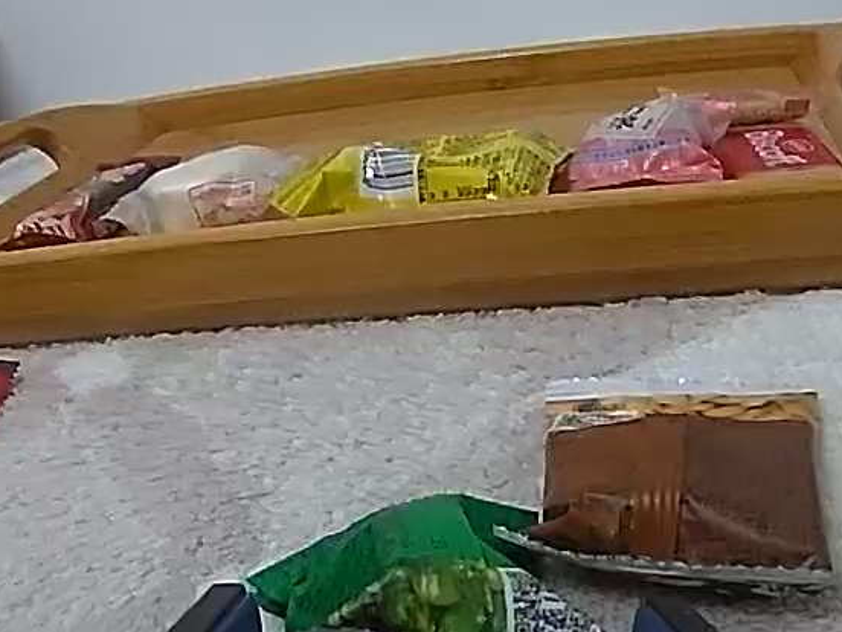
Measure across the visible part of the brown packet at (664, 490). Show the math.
Physical size ~ 4.9 cm
Edge pixels: (540, 490), (824, 490)
Size in the image = 824 - 540 = 284 px
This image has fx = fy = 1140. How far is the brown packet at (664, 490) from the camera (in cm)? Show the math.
Distance from the camera = focal length * physical size / size in the image = 1140 * 4.9 / 284 = 19.7 cm
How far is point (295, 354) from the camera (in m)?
0.286
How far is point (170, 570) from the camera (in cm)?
20.9
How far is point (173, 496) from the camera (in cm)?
23.3
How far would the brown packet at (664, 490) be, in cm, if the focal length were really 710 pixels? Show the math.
Distance from the camera = focal length * physical size / size in the image = 710 * 4.9 / 284 = 12.3 cm
